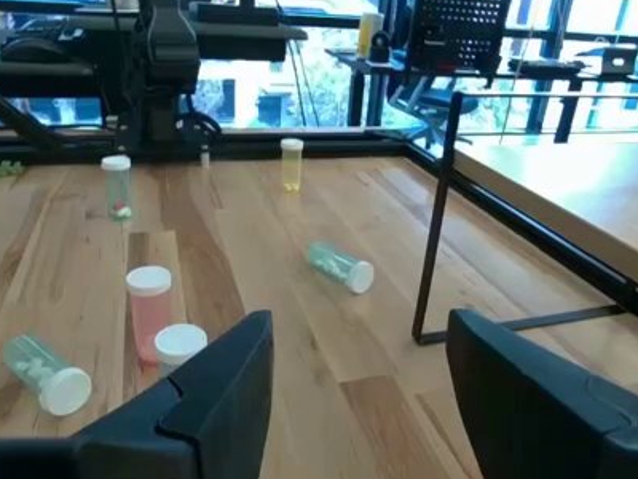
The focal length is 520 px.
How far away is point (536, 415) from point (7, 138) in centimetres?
76.2

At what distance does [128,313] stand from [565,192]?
0.304m

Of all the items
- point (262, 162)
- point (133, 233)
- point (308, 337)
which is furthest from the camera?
point (262, 162)

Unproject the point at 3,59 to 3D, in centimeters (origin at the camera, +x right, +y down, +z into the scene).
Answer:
(-57.5, -32.7, 93.5)

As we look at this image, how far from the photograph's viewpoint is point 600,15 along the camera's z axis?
13.076 ft

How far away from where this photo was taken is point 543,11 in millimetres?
3901

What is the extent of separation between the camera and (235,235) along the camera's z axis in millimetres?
517

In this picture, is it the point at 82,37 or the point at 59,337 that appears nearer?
the point at 59,337

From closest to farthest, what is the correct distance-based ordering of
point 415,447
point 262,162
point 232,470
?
point 232,470, point 415,447, point 262,162

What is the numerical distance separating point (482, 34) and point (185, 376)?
2600 mm

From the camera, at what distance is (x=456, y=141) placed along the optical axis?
317mm

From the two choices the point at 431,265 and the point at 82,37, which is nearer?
the point at 431,265

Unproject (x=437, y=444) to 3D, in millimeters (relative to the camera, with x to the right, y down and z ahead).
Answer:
(68, 117, 292)

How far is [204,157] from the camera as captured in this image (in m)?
0.704

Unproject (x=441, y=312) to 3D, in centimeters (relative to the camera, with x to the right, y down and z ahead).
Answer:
(9.9, 5.9, 41.7)

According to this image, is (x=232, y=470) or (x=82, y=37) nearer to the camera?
(x=232, y=470)

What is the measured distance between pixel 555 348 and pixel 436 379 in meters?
0.107

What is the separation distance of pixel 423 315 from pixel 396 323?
0.034m

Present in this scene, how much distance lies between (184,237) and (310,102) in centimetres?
302.9

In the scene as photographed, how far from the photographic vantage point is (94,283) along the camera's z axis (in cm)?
41.8

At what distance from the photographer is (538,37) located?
156.28 inches

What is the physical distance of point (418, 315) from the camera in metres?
0.371

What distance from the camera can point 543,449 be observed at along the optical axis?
70 millimetres
